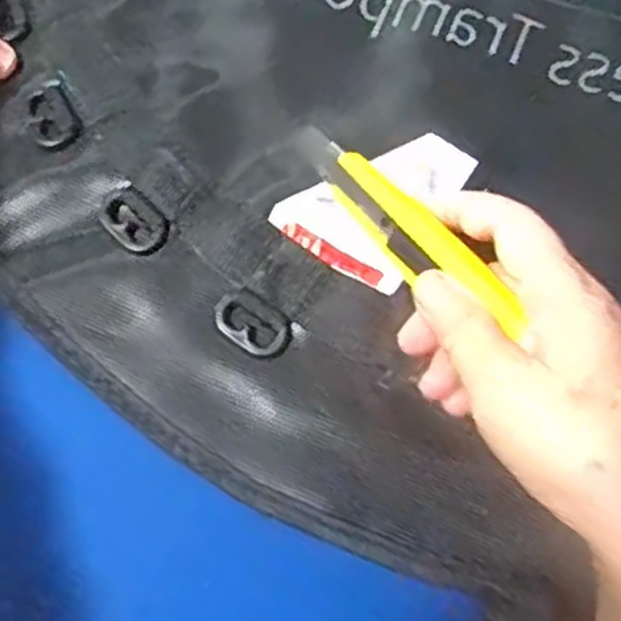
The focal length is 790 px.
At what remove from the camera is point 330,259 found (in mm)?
415

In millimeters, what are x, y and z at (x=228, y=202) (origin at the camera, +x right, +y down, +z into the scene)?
(-44, -58, 417)

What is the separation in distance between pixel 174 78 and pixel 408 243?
0.194 meters

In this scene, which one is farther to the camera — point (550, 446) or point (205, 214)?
point (205, 214)

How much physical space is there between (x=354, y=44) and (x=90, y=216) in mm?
183

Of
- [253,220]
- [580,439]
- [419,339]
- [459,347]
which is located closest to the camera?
[580,439]

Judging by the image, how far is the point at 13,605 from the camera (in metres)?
0.417

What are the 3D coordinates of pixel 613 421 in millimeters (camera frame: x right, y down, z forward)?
(101, 37, 270)

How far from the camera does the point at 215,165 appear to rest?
429 millimetres

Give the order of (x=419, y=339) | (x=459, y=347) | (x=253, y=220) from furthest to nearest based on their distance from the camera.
(x=253, y=220) > (x=419, y=339) > (x=459, y=347)

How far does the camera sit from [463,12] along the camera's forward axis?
0.448m

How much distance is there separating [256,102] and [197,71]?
1.59 inches

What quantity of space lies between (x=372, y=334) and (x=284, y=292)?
0.050 m

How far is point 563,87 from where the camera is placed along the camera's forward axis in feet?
1.446

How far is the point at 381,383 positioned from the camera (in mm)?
398

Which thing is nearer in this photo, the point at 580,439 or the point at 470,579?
the point at 580,439

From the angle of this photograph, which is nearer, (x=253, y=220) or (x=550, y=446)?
(x=550, y=446)

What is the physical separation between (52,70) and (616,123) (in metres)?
0.320

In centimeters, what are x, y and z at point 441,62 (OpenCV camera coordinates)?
(7.5, -14.2, 44.7)

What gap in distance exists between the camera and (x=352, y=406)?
1.307 ft

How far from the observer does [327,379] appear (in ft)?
1.316

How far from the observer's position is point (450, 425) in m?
0.390

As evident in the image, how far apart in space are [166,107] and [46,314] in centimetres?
13.6
